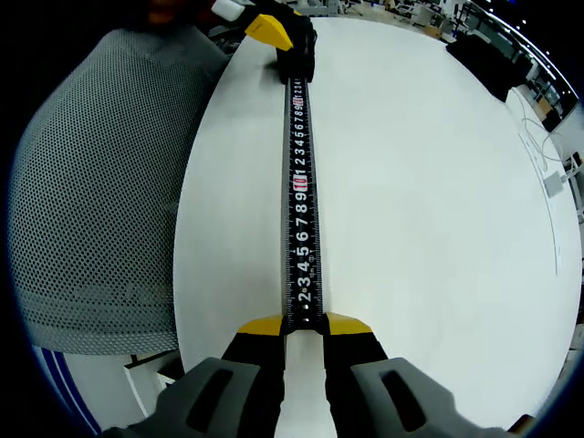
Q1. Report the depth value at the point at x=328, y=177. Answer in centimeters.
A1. Approximately 15.4 cm.

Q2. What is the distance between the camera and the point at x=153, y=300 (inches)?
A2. Maybe 5.1 in.

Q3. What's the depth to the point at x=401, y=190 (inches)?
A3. 5.8 in.

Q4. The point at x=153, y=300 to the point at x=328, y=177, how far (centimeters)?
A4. Roughly 19.0 cm.

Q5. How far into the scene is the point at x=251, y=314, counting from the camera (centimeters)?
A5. It's roughly 13.0 cm from the lens.

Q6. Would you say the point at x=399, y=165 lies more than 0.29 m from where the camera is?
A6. No.

